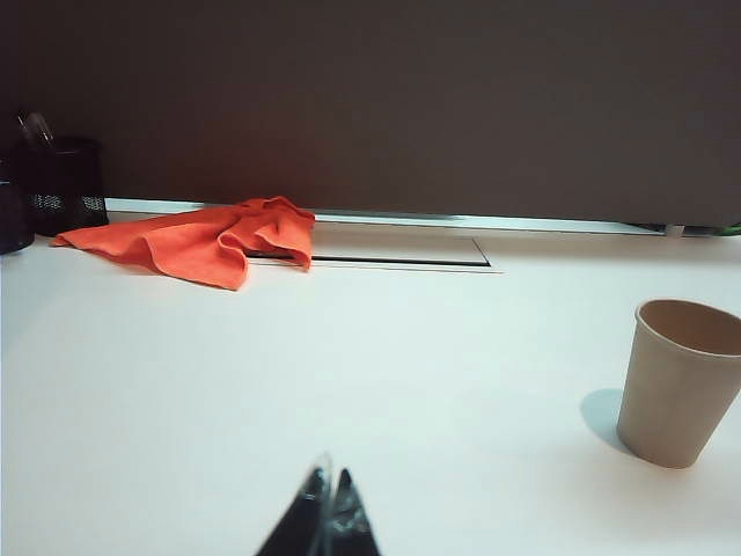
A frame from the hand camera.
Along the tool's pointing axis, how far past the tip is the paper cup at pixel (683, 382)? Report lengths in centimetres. About 17.9 cm
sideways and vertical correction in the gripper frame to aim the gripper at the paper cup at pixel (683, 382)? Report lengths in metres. Right 0.186 m; down 0.124 m
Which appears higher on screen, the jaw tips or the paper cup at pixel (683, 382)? The paper cup at pixel (683, 382)
